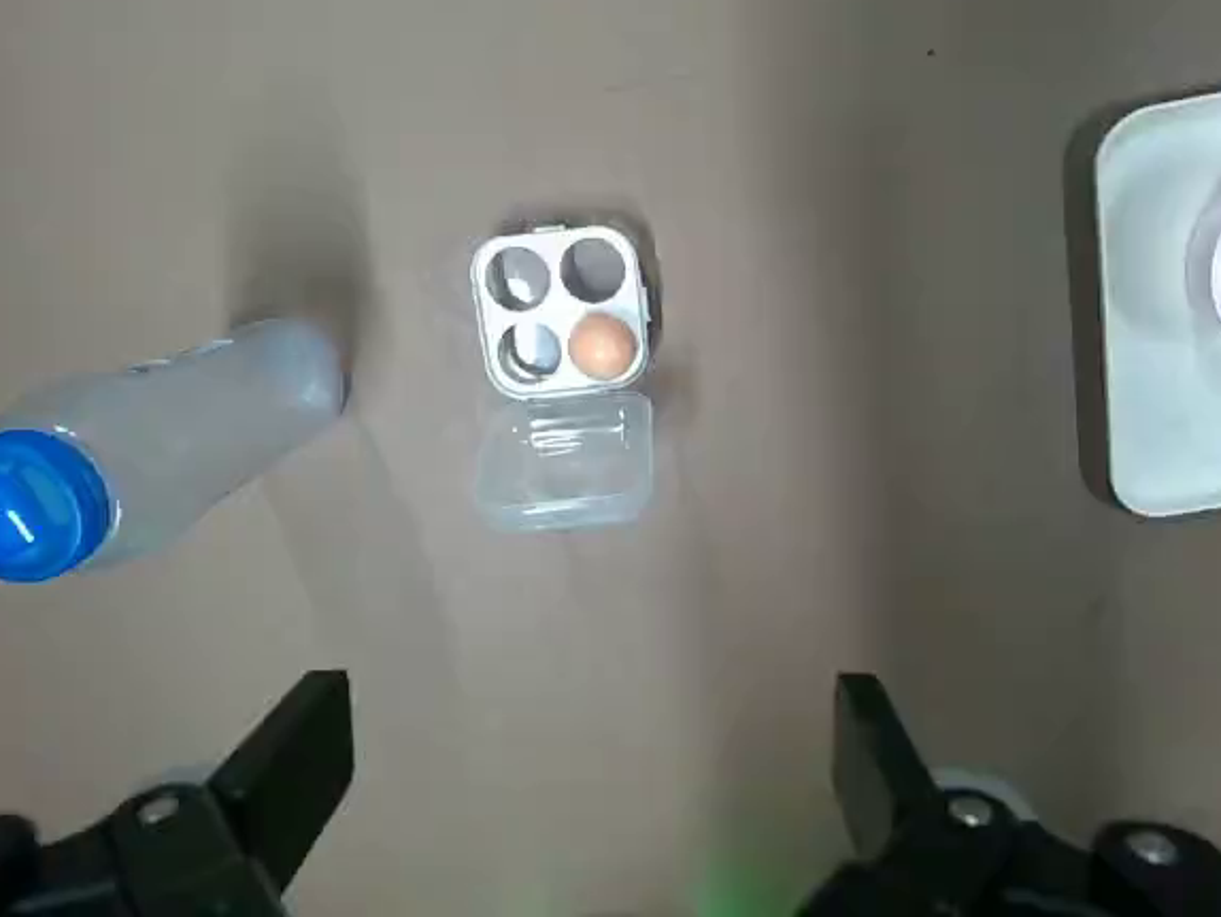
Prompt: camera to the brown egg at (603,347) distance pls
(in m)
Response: It's roughly 0.494 metres from the lens.

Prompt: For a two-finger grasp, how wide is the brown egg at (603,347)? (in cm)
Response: About 3.8 centimetres across.

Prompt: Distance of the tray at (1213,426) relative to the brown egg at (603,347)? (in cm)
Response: Roughly 40.9 centimetres in a straight line.

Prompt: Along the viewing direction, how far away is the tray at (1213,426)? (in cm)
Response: Around 54.4 centimetres.

